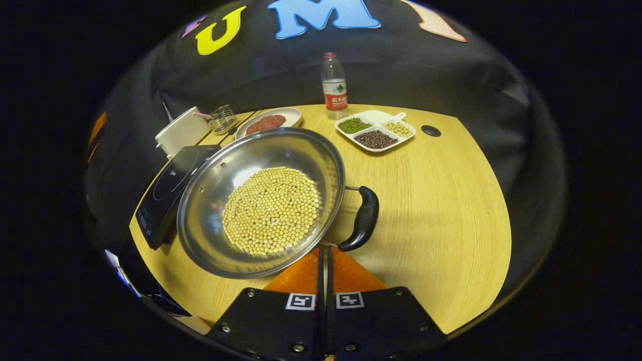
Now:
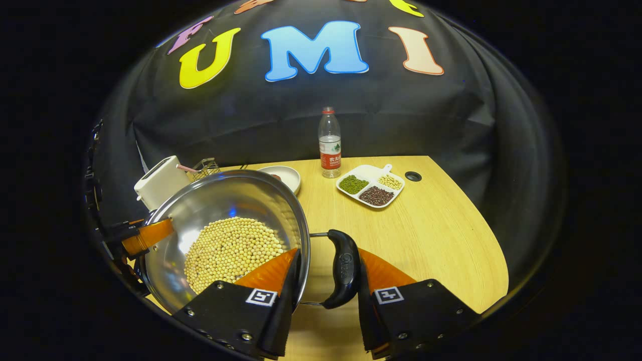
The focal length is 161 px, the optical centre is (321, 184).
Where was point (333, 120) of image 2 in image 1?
[336, 64]
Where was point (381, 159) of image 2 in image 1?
[399, 109]
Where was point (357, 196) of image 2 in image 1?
[352, 137]
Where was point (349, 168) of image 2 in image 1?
[356, 111]
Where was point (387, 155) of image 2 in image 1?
[408, 107]
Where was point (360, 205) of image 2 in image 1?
[354, 147]
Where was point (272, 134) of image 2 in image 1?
[286, 82]
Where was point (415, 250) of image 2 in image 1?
[401, 211]
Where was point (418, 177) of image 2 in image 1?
[437, 133]
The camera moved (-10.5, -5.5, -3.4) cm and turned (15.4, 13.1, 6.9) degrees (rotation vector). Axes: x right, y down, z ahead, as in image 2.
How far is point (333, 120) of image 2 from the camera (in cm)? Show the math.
In image 1: (336, 64)
Lens distortion: too large to triangulate
Estimated depth ~ 39.4 cm
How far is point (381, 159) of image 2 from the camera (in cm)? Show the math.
In image 1: (399, 109)
Lens distortion: too large to triangulate
Estimated depth ~ 55.4 cm
